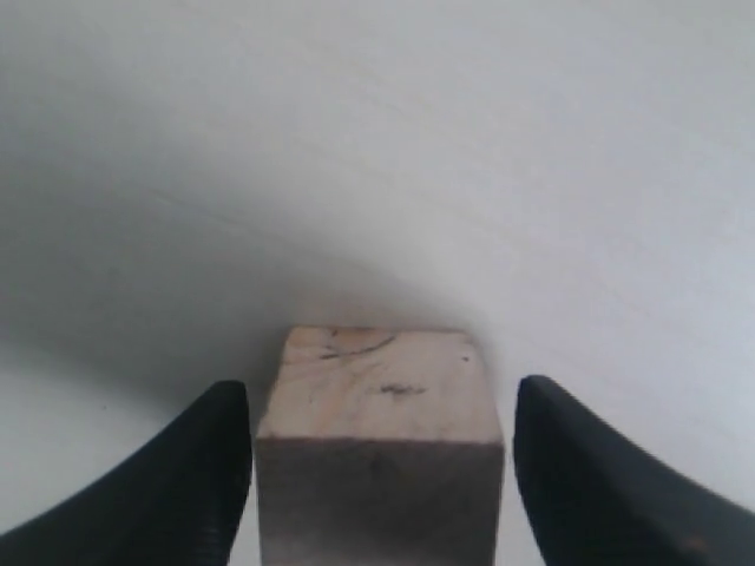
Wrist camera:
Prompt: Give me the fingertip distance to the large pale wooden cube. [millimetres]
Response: ~29 millimeters

